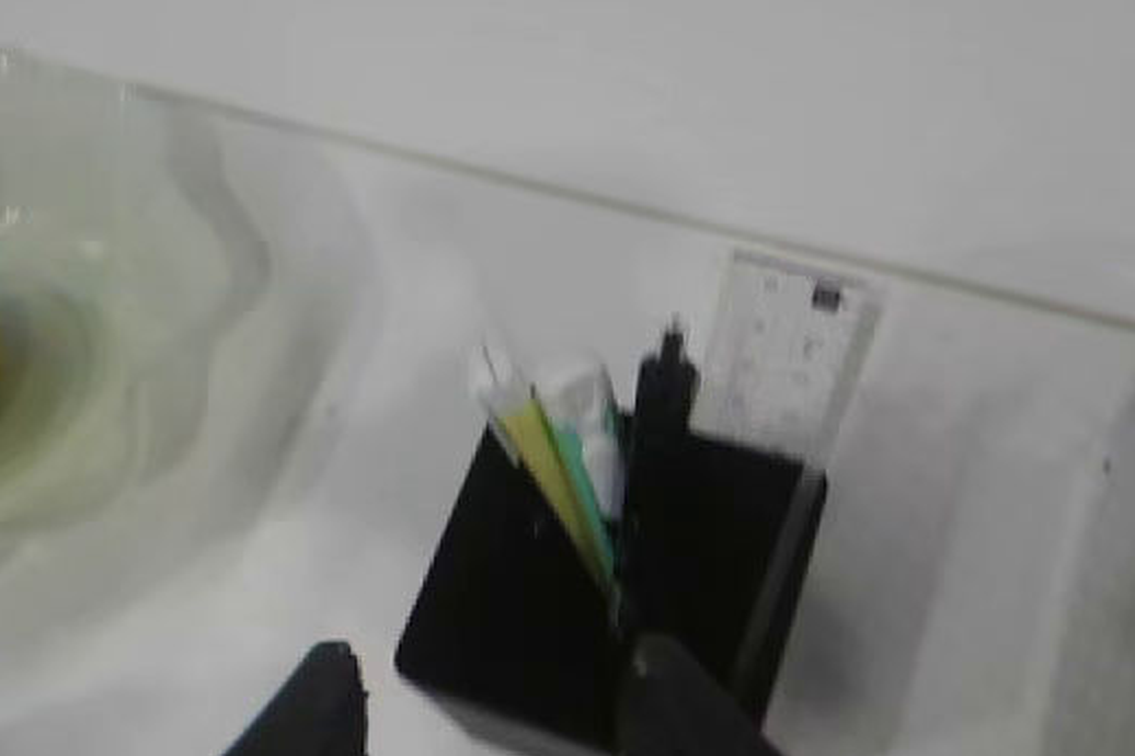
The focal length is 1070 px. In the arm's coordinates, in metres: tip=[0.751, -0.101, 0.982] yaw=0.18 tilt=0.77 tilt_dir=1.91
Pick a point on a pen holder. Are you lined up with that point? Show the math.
Pen holder: at (516, 638)
Going straight down, the gripper lands at: (550, 731)
Offset right in the picture ~ -0.007 m
Offset up in the picture ~ 0.019 m
Picture right, in the arm's axes = (cos(yaw), sin(yaw)) = (cos(0.18), sin(0.18)) = (0.984, 0.179)
Picture up, in the arm's axes = (-sin(yaw), cos(yaw)) = (-0.179, 0.984)
Move = offset right * picture right + offset up * picture up = -0.007 * (0.984, 0.179) + 0.019 * (-0.179, 0.984) = (-0.010, 0.017) m
Target = tip + move = (0.751, -0.101) + (-0.010, 0.017) = (0.741, -0.084) m
Length of the move = sqrt((-0.010)**2 + 0.017**2) = 0.01972 m
Lined up (within 0.02 m)? 0.01972 < 0.02, so yes
